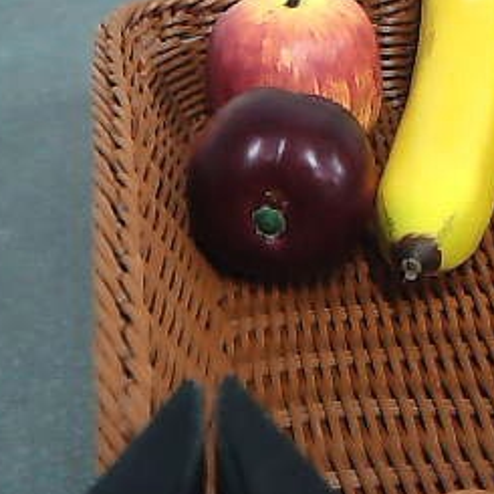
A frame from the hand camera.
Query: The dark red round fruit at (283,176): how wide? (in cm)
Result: roughly 6.0 centimetres
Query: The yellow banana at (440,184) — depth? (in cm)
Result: roughly 29.6 centimetres
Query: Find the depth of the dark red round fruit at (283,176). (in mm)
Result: roughly 289 millimetres
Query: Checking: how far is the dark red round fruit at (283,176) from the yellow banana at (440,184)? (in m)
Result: roughly 0.052 metres
